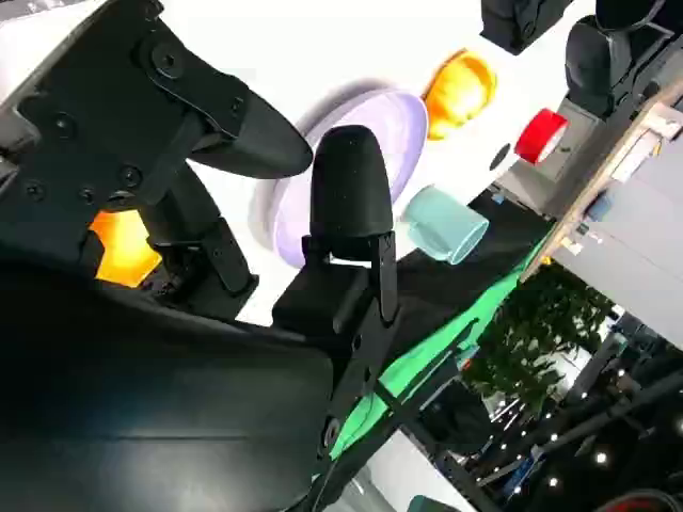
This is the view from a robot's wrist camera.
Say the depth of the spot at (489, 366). 4.09 m.
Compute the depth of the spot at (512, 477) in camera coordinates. 4.05 m or so.
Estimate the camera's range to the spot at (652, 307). About 2.24 m.
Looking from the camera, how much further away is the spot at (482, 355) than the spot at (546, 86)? By about 3.42 m.
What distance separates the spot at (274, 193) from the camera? 0.32 m.
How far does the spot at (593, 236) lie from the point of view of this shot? About 2.26 m from the camera.
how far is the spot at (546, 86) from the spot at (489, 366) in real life About 3.83 m.
